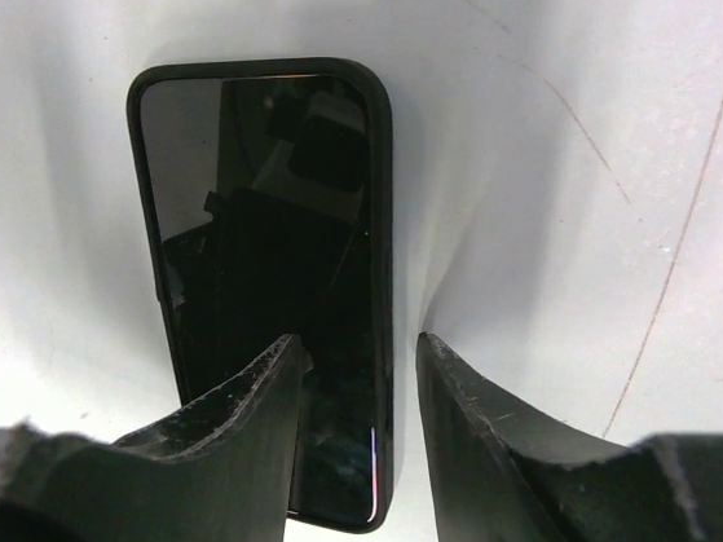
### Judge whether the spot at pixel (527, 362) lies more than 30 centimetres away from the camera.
No.

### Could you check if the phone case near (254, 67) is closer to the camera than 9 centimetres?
No.

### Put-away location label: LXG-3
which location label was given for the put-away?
The put-away location label is LXG-3.

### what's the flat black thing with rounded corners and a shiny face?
It looks like a smartphone lying face up.

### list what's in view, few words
smartphone, gripper fingers, scuffed white surface

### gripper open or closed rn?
open

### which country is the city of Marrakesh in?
Marrakesh is in Morocco.

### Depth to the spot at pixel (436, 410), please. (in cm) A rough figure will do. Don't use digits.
Ten centimetres.

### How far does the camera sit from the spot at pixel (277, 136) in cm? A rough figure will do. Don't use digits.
Fourteen centimetres.

